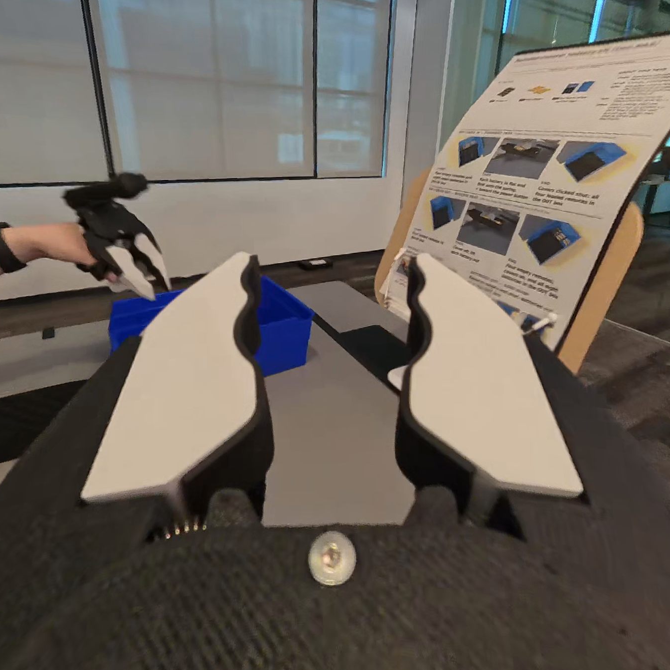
Checking the surface at (504,381) against the surface at (233,139), the one with less depth is the surface at (504,381).
In camera coordinates, the surface at (55,6) has a depth of 6.8 feet.
The distance of the surface at (504,381) from the surface at (55,6) is about 10.6 feet.
The range from the camera to the surface at (148,251) is 1.9 feet.
